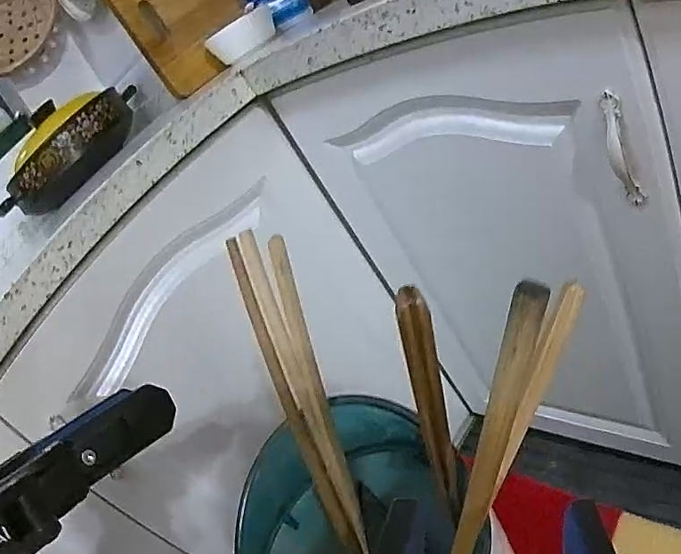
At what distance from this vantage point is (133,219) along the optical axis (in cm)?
56.7

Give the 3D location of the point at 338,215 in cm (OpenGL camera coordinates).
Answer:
(-0.4, 8.3, -75.0)

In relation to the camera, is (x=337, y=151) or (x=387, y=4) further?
(x=337, y=151)

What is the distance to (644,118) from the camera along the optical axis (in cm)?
36.3

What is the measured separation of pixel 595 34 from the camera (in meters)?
0.34

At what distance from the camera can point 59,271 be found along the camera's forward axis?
49.7cm

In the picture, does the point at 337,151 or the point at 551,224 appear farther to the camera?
the point at 337,151

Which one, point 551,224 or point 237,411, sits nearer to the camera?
point 551,224

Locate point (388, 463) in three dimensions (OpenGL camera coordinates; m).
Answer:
(0.021, -0.087, -0.248)

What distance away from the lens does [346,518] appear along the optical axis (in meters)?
0.24

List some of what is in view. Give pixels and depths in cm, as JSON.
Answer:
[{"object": "brown handle", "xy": [426, 370], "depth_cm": 17.1}]

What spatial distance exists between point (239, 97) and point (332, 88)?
0.379 feet

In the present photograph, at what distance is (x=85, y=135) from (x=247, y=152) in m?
0.33

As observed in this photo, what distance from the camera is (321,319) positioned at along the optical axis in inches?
29.09

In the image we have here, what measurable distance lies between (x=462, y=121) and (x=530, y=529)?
363mm

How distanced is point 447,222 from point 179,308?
0.32 m

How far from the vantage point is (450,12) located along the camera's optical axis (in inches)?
15.29

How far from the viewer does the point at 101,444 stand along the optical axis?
0.537ft
